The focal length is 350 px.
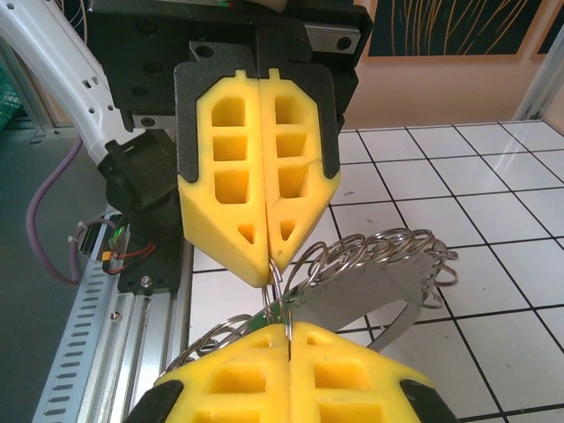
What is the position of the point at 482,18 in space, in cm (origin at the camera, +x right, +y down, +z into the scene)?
(37.1, -36.3, 63.7)

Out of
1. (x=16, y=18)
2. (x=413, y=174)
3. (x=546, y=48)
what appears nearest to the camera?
(x=16, y=18)

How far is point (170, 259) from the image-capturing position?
0.437 metres

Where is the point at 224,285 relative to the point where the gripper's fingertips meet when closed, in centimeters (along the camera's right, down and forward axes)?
(-7.1, 5.1, 32.7)

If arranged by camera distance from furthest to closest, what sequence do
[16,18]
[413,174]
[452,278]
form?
1. [413,174]
2. [452,278]
3. [16,18]

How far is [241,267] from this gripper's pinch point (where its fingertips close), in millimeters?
28

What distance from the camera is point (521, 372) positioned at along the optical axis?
1.160 feet

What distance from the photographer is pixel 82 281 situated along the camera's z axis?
42.2 cm

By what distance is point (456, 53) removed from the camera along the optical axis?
0.675 meters

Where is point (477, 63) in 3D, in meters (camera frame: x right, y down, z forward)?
(0.394, -0.305, 0.694)

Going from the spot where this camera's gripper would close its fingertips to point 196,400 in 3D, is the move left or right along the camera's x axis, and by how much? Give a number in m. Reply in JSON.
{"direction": "left", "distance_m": 0.016}

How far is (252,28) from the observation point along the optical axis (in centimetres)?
12.0

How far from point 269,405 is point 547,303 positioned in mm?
483

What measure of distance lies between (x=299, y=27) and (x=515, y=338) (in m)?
0.412

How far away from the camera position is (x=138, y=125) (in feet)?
0.516

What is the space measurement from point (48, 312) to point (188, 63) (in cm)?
40.2

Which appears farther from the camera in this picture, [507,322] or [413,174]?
[413,174]

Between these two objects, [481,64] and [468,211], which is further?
[481,64]

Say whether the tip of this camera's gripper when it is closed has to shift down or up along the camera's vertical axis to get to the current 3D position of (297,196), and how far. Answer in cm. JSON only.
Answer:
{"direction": "up", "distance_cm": 4.1}

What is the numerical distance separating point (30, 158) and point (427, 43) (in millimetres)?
751

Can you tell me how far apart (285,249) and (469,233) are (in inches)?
18.43

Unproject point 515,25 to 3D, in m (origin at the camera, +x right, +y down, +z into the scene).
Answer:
(0.442, -0.358, 0.653)

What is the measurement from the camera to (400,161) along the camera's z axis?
608mm

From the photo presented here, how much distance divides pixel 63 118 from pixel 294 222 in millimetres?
719

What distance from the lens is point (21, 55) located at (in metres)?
0.343

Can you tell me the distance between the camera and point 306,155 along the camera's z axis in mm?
113
